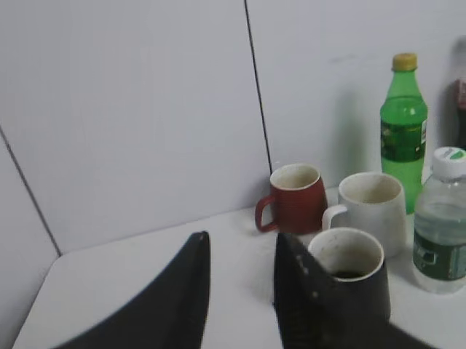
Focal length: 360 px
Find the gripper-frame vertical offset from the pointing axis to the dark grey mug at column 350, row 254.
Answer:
Shift 0.181 m down.
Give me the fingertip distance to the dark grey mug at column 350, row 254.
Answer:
Estimated at 0.348 m.
